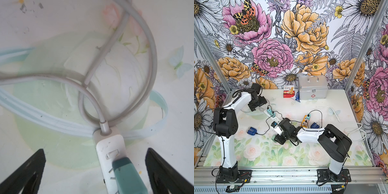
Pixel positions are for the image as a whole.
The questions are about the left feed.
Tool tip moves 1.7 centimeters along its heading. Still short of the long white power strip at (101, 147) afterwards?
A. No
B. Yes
B
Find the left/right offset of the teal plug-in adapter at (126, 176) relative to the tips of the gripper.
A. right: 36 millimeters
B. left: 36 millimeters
A
